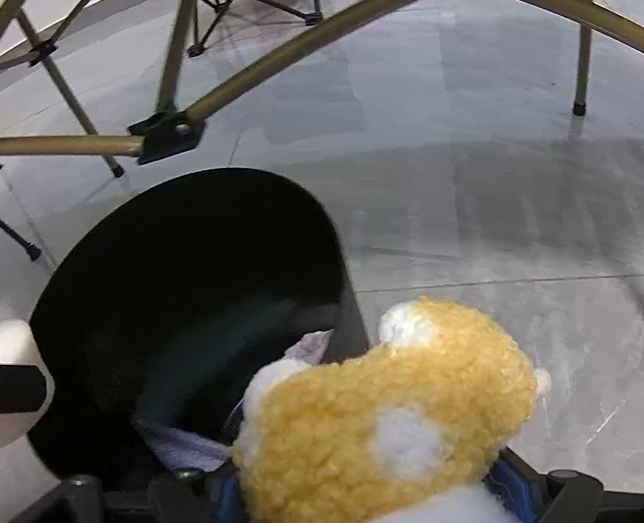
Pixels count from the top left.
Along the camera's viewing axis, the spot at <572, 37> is 0.85m out.
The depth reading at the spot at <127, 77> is 1.21m.
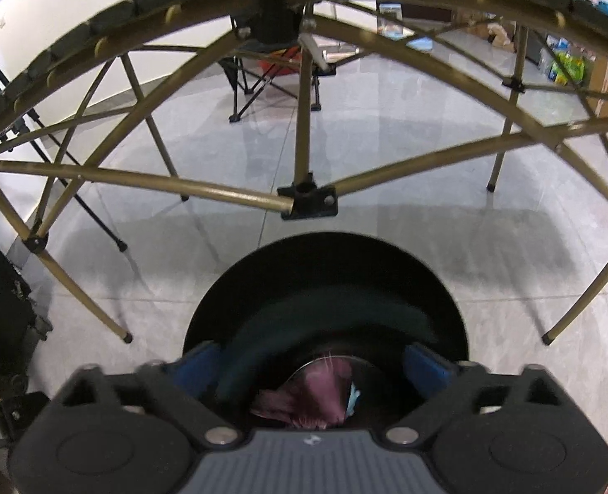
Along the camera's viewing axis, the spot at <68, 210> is 0.94m out.
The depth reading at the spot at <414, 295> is 0.26m.
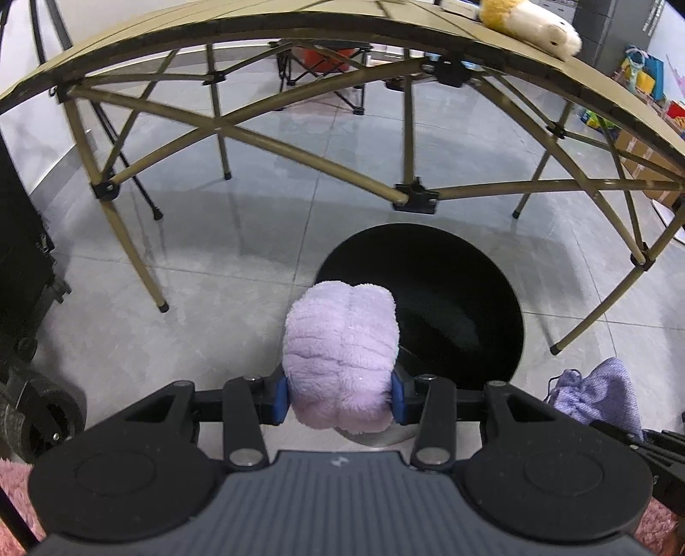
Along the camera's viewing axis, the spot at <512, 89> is 0.50m out.
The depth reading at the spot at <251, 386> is 0.10m.
